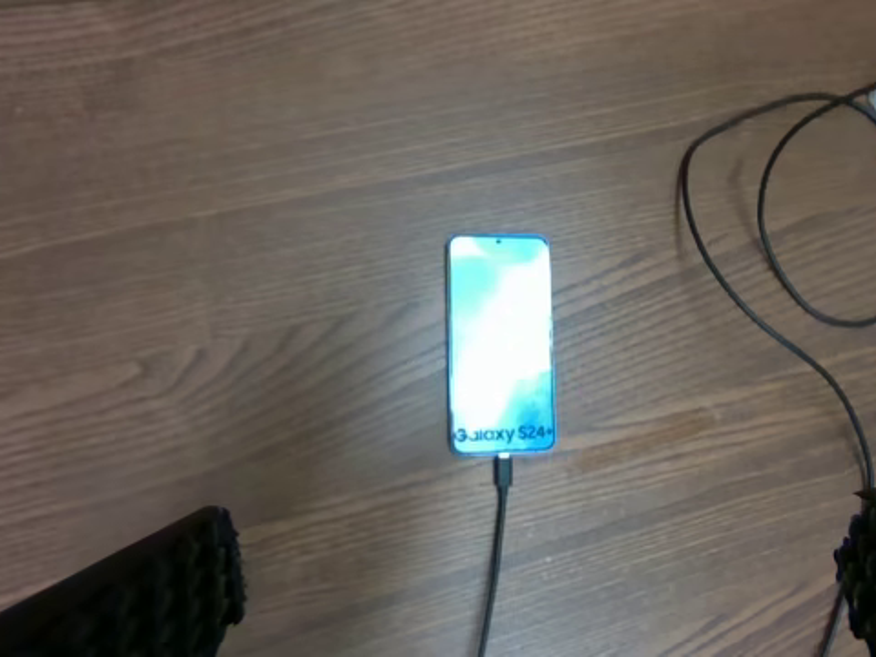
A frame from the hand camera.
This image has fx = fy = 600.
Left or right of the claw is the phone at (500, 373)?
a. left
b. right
a
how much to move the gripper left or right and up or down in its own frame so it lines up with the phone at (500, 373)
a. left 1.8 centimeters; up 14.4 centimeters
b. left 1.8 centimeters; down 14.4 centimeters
b
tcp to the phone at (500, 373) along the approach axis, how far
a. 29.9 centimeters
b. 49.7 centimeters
a
